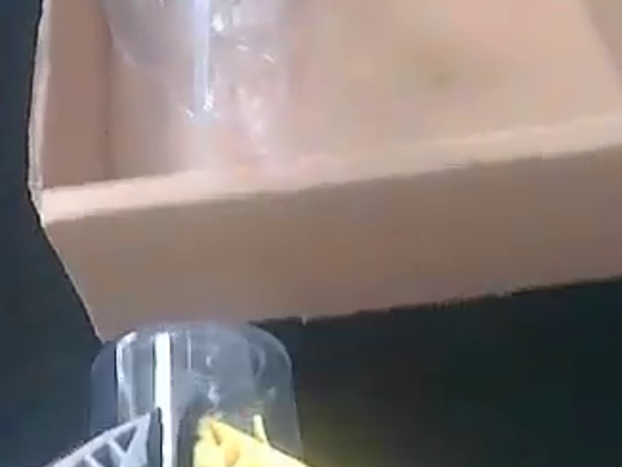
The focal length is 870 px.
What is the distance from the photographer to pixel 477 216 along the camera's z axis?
184 millimetres

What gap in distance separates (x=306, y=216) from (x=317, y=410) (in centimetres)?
4.9

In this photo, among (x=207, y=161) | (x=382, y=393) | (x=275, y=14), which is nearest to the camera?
(x=275, y=14)

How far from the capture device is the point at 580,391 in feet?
0.643

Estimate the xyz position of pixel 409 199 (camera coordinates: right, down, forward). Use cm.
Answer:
(2.0, -0.7, 17.6)

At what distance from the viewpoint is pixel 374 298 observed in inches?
8.00

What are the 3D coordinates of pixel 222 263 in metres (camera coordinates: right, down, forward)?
(-0.019, 0.007, 0.184)

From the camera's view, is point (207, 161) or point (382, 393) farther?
point (207, 161)

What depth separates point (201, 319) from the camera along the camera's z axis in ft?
0.659

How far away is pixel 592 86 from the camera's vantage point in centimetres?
25.3

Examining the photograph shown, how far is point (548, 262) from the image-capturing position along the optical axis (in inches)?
7.99

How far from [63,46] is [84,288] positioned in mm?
66

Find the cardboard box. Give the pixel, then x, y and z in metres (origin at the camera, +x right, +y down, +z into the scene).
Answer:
[420, 233], at (0.023, 0.000, 0.186)

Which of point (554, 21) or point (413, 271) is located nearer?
point (413, 271)

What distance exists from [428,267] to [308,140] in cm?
6.6

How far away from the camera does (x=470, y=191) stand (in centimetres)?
17.7

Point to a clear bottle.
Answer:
[191,372]

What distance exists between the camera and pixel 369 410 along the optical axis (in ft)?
0.642
